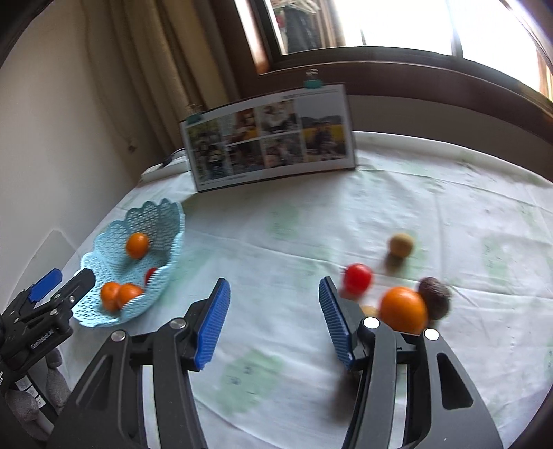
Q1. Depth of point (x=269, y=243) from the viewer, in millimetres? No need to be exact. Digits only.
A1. 248

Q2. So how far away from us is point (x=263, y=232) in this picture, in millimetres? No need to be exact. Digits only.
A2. 264

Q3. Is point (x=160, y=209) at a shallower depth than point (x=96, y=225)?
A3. Yes

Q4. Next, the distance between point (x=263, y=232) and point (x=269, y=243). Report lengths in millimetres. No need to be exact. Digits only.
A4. 22

